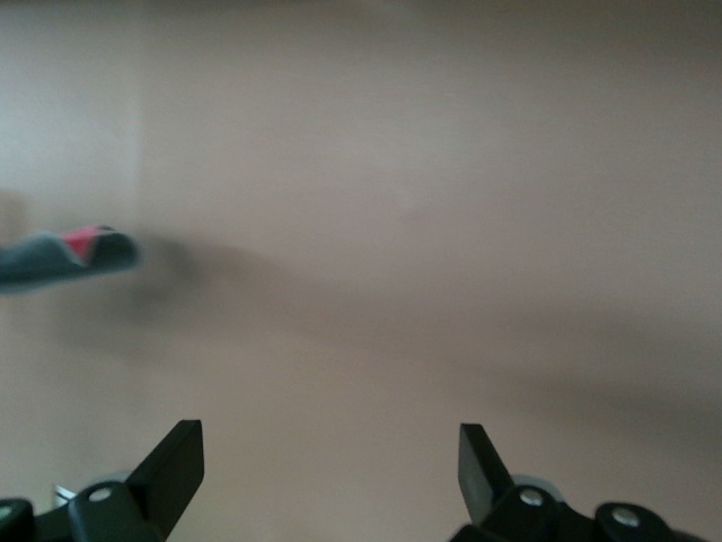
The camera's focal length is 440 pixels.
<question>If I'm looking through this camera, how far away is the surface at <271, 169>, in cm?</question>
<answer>61.0</answer>
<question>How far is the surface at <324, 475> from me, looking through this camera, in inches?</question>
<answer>24.9</answer>
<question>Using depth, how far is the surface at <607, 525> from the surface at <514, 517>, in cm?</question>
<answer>1.9</answer>
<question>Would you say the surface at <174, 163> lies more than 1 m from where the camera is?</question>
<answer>no</answer>
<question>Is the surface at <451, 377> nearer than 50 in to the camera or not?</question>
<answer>yes</answer>
